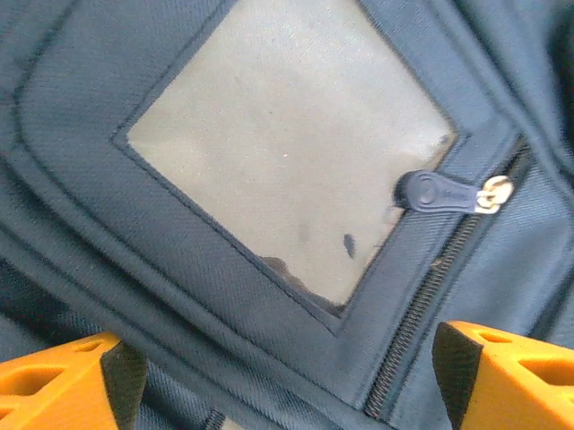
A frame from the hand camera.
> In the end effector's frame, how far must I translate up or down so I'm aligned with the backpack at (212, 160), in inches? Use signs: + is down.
-1.6
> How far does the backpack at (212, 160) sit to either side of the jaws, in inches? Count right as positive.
-0.9
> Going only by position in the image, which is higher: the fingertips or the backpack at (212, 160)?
the backpack at (212, 160)
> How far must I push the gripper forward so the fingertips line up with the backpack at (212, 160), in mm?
33
